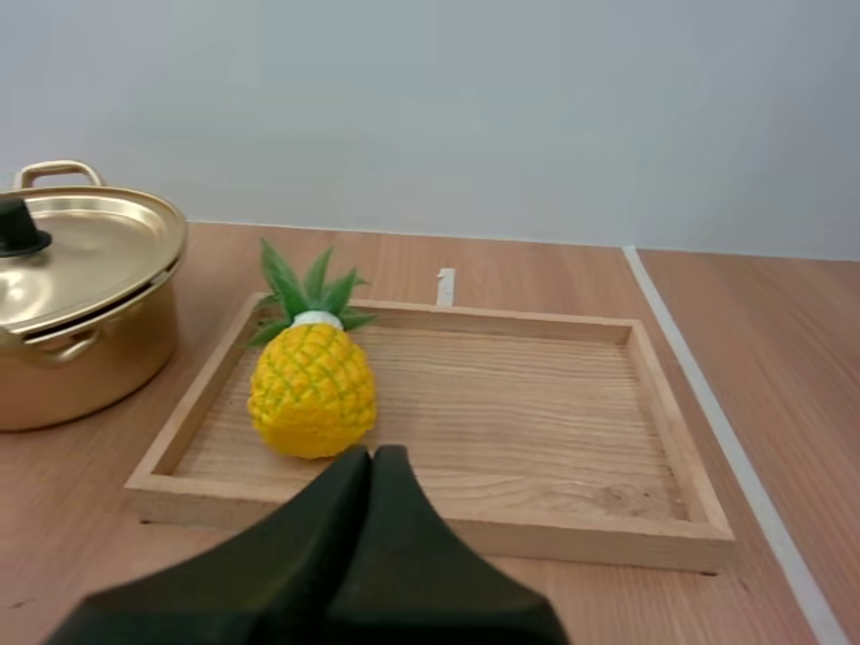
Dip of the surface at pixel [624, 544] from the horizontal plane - 84°
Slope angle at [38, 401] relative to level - 75°
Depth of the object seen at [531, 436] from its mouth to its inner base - 1.6 cm
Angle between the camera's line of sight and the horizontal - 36°
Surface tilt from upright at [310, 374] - 72°
